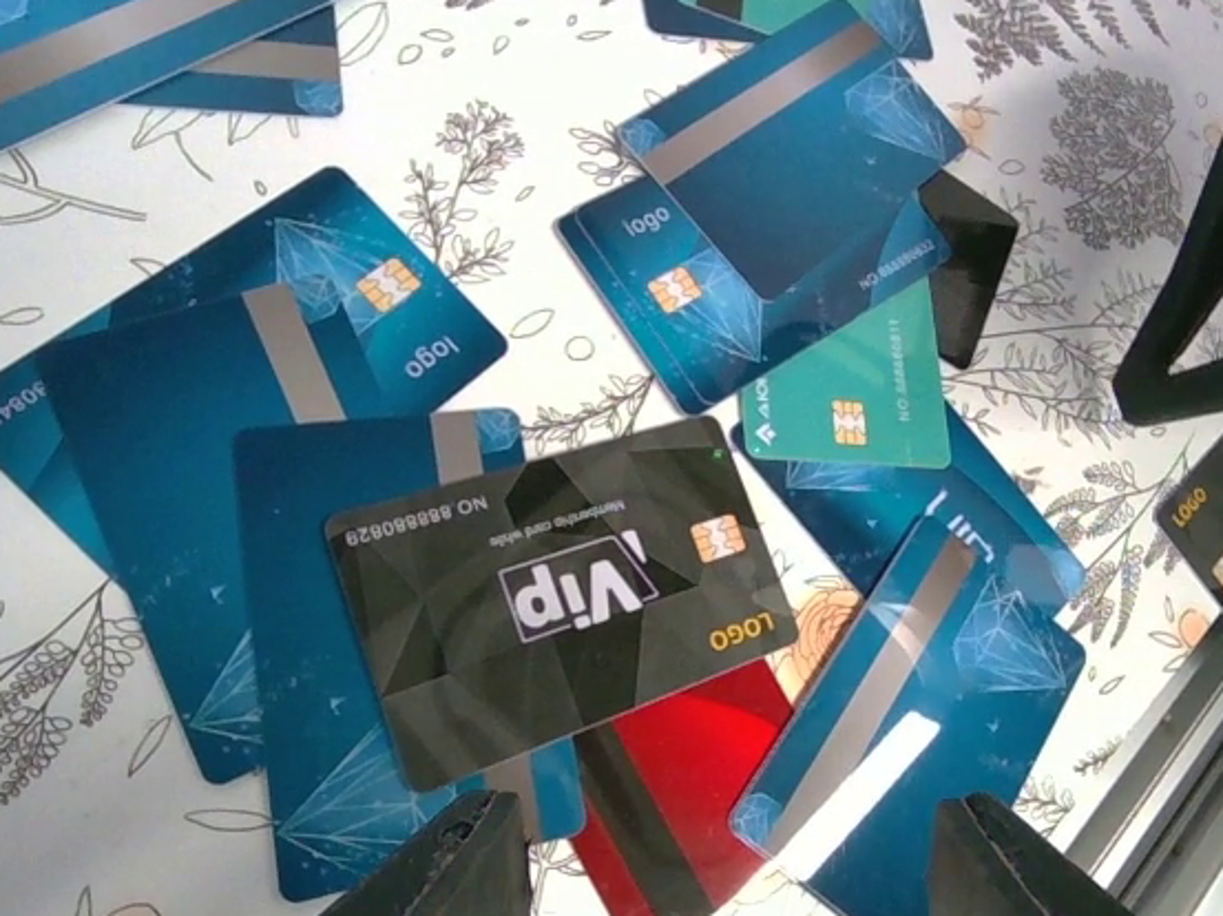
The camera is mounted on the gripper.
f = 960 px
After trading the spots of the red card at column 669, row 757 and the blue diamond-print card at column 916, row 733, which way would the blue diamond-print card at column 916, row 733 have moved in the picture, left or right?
left
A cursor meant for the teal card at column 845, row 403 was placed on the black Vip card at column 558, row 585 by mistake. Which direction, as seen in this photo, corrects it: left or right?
right
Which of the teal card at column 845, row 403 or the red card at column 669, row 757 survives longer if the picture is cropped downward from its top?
the red card
